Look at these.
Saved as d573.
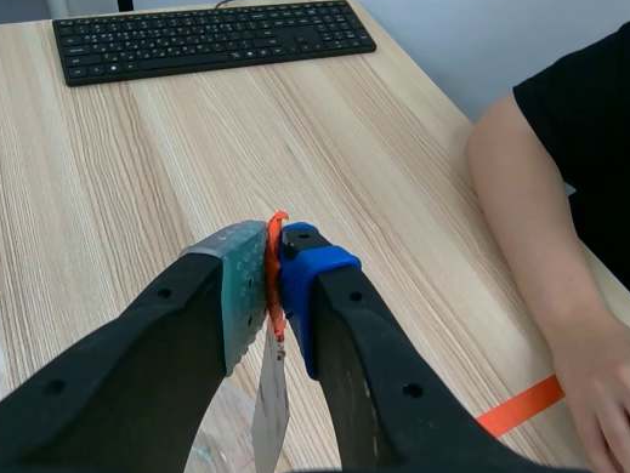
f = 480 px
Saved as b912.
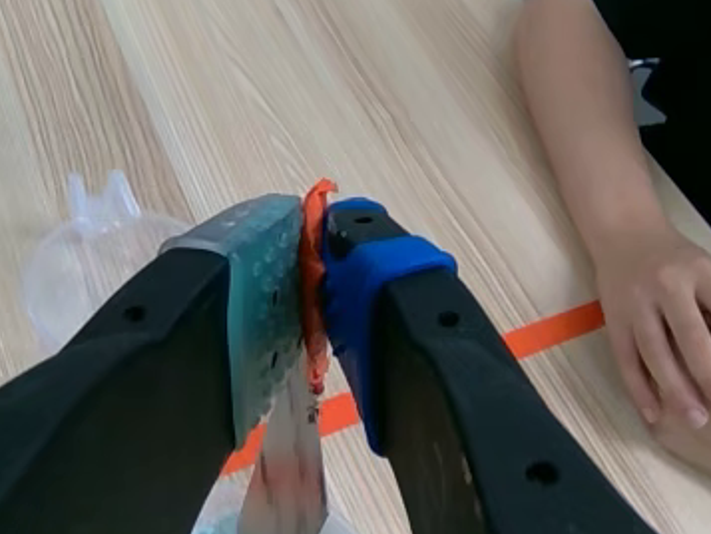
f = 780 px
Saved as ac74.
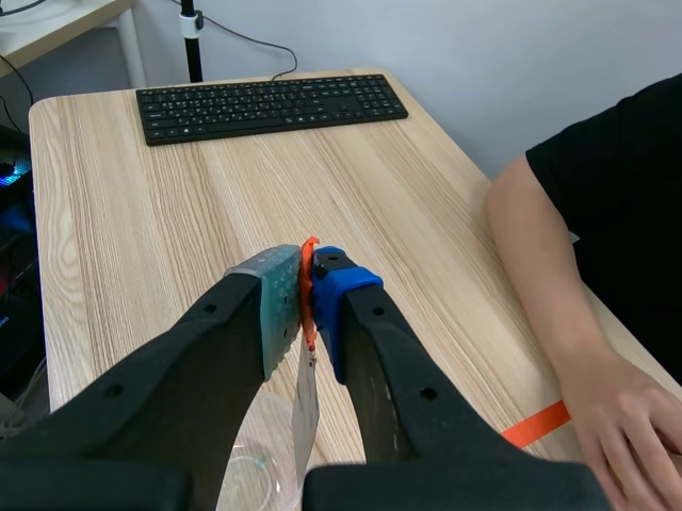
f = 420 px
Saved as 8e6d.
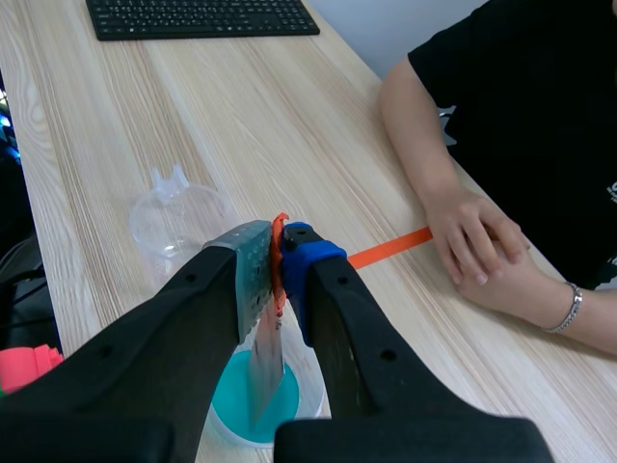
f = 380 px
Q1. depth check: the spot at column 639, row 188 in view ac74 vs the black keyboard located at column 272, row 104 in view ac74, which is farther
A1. the black keyboard located at column 272, row 104 in view ac74

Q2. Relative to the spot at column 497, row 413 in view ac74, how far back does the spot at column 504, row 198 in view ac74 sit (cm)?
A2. around 12.9 cm

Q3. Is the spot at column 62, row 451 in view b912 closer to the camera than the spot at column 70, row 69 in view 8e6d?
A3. yes

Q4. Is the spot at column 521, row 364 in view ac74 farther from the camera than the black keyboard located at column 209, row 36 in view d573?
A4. no

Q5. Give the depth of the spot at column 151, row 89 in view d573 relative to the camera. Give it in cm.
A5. around 56.4 cm

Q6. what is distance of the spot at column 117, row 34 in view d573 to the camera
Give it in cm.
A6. around 59.1 cm

